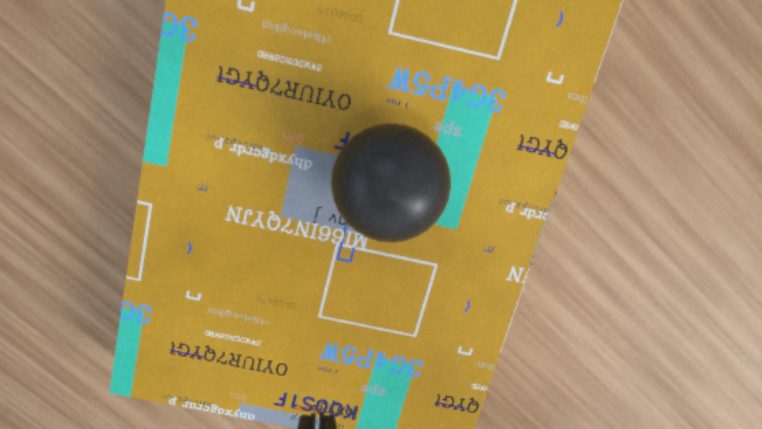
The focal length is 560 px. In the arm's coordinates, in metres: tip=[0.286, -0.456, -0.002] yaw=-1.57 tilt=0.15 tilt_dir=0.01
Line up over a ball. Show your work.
Ball: pixel (391, 182)
Going straight down, the gripper lands at: (318, 280)
Gap right in the image: about 0.023 m
Gap up in the image: about 0.053 m
Image right, in the arm's axes = (cos(yaw), sin(yaw)) = (cos(-1.57), sin(-1.57)) = (0.001, -1.000)
Image up, in the arm's axes = (-sin(yaw), cos(yaw)) = (1.000, 0.001)
Move = gap right * image right + gap up * image up = 0.023 * (0.001, -1.000) + 0.053 * (1.000, 0.001) = (0.053, -0.023) m
New position = tip + move = (0.286, -0.456) + (0.053, -0.023) = (0.339, -0.479) m
Distance to move = sqrt(0.053^2 + (-0.023)^2) = 0.058 m
Lined up to begin with (within 0.02 m)? 0.058 >= 0.02, so no
